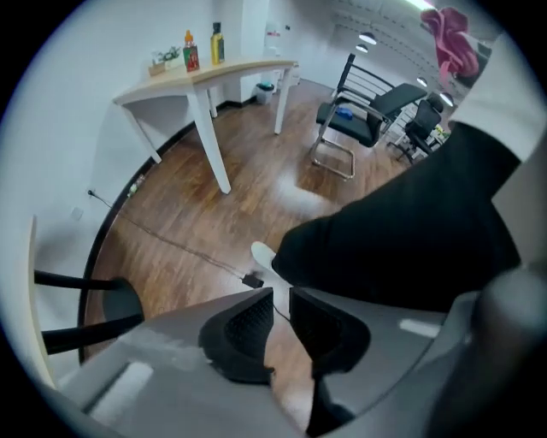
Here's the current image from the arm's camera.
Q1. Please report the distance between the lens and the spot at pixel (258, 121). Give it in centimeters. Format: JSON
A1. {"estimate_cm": 133.6}

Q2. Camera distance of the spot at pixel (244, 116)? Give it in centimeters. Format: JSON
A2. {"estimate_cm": 135.6}

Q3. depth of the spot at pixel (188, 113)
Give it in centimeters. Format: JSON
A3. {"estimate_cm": 101.7}

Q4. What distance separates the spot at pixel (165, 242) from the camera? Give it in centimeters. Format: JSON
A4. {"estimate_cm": 71.6}

